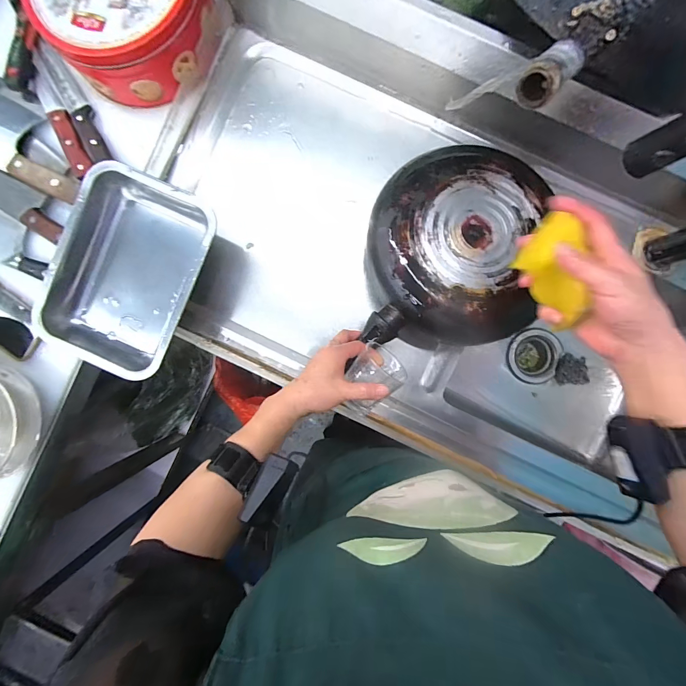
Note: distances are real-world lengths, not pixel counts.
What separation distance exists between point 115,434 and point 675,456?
3.678 ft

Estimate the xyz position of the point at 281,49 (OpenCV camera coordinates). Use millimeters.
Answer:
(-92, -438, 521)

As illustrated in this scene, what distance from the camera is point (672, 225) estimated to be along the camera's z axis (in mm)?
508

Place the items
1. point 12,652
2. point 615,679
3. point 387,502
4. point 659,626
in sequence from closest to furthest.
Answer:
1. point 615,679
2. point 659,626
3. point 387,502
4. point 12,652

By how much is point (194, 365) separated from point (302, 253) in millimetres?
730

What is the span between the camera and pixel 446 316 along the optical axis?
44.0cm

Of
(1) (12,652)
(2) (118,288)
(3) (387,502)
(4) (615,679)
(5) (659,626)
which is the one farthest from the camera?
(1) (12,652)

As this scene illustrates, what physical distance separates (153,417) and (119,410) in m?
0.125

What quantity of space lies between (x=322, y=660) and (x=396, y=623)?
4.0 centimetres

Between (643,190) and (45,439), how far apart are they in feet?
3.205

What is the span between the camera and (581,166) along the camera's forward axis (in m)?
0.522

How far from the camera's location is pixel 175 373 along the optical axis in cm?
106.7

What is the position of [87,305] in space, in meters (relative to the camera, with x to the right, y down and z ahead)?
(-0.365, -0.053, 0.498)

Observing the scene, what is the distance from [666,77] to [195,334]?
0.652 metres

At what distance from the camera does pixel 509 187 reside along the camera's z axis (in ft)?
1.511

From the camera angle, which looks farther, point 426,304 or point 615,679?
point 426,304

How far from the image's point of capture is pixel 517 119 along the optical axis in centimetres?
50.2

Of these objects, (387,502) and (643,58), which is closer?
(387,502)

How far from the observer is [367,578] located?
19.8 centimetres

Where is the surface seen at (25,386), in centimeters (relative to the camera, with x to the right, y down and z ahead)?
(-47.2, 6.5, 52.0)

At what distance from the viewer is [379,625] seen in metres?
0.177

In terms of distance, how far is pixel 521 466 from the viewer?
0.541 meters
